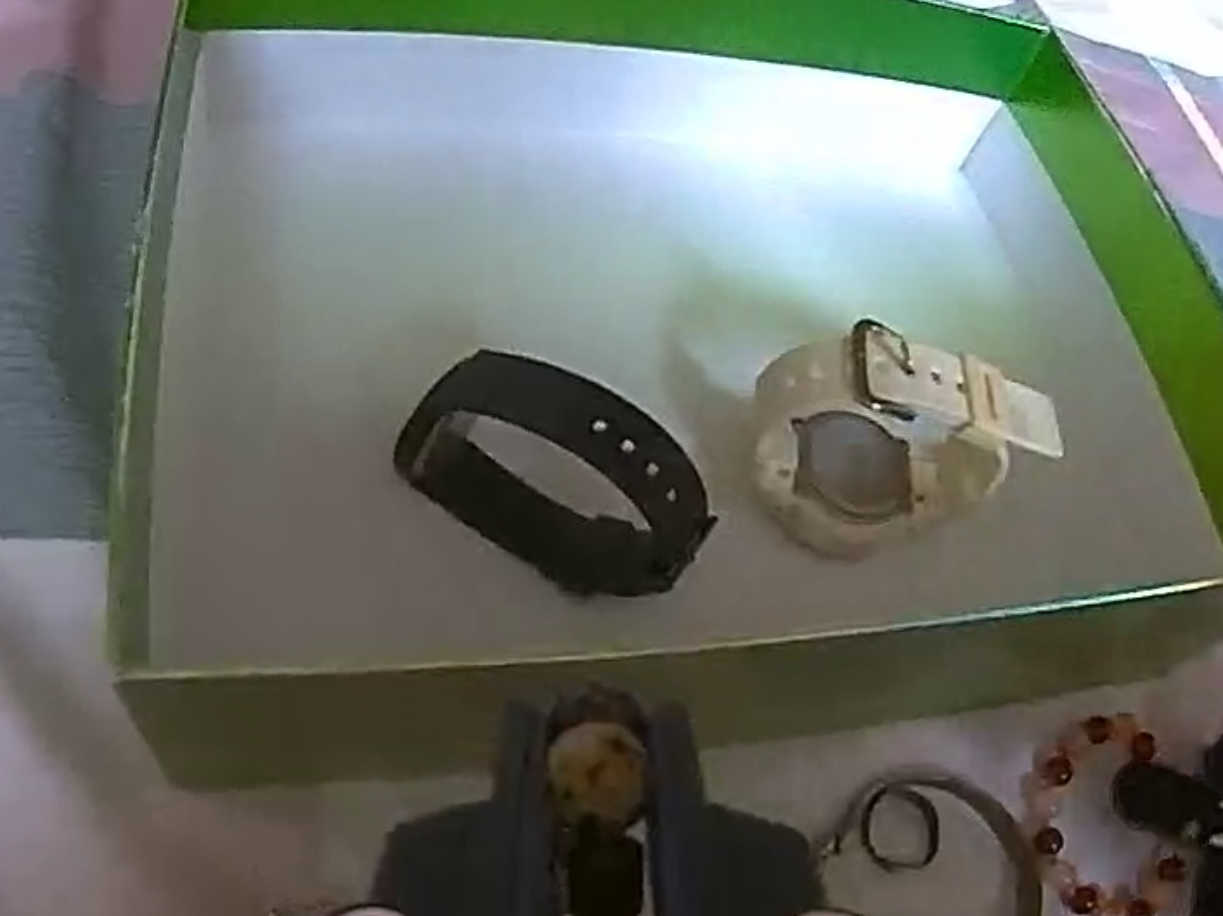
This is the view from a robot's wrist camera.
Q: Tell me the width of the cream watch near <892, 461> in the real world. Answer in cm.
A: 6.8
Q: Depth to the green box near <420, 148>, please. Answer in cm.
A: 31.7
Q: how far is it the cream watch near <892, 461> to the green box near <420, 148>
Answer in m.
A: 0.169
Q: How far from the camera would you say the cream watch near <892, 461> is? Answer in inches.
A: 10.8
